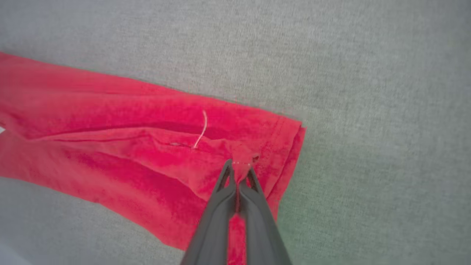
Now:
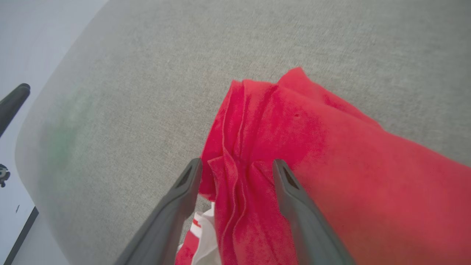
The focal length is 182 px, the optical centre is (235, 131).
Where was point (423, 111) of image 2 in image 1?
[196, 48]
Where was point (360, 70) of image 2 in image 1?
[162, 25]
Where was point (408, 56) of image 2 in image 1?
[193, 9]
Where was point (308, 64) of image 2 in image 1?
[130, 27]
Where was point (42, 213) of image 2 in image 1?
out of view
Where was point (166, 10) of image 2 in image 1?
out of view
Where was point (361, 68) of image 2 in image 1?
[163, 23]
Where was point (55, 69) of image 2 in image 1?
out of view
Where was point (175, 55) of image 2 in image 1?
[37, 38]
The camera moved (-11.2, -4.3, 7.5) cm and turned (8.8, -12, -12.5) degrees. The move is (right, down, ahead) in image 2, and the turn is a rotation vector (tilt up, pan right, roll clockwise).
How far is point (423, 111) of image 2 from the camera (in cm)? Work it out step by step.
Match in image 1: (196, 48)
Lens distortion: too large to triangulate
Estimated depth: about 11.9 cm
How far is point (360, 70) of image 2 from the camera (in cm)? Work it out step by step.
Match in image 1: (162, 25)
Lens distortion: small
Corrected for the turn = (162, 25) rotated by (-8.8, 12, 12.5) degrees = (225, 56)
Parallax in x = 225 - 360 = -135 px
Pixels from centre = 225 - 235 = -10 px
Depth = (focal length * move right - pixels from centre * move ahead) / parallax = (182 * (-11.2) - (-10) * 7.5) / (-135) = (-2038.4 - (-75)) / (-135) = -1963.4 / (-135) = 14.5 cm
